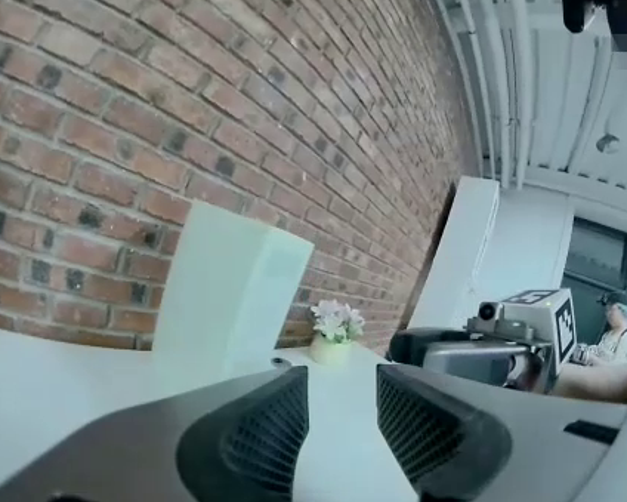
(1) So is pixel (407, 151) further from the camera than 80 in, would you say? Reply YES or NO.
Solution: NO
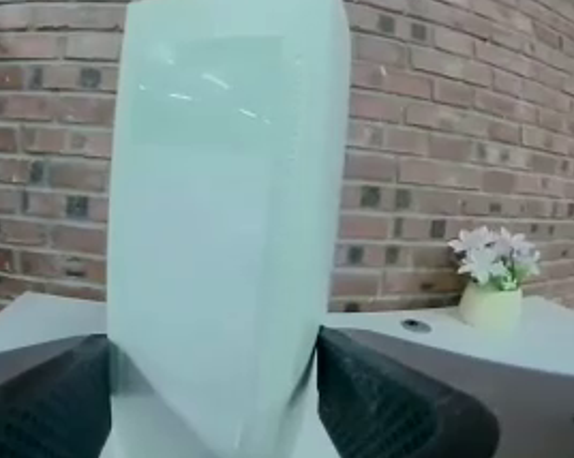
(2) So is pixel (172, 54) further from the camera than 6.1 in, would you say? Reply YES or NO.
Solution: NO
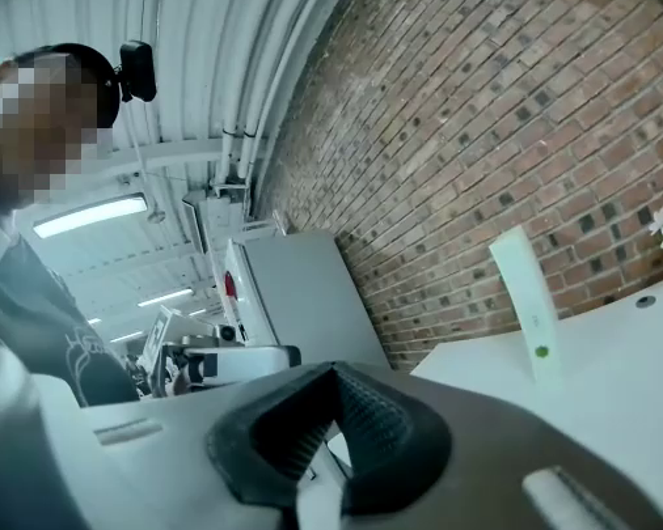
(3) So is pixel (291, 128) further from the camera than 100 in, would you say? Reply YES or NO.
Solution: NO
